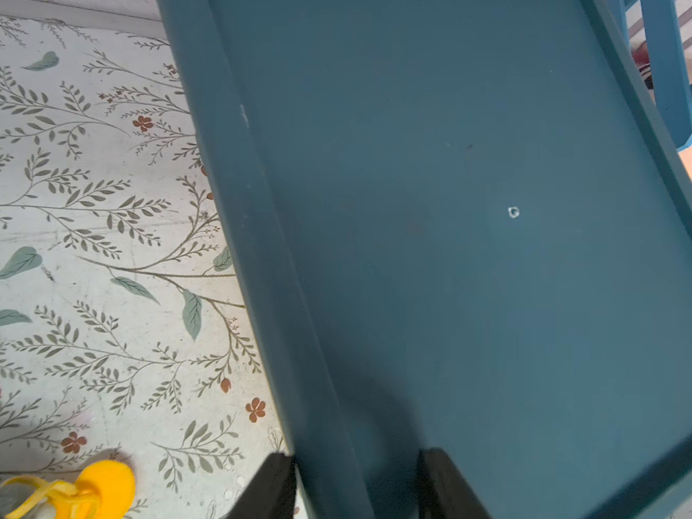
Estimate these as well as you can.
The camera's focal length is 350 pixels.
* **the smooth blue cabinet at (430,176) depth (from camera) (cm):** 11.8
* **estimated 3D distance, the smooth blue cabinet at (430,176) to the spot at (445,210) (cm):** 1.2
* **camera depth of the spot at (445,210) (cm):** 11.6
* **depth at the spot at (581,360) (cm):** 11.5
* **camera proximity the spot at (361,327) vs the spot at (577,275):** spot at (361,327)
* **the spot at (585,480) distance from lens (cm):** 10.5
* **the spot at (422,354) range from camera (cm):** 10.2
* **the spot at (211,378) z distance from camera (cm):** 28.9
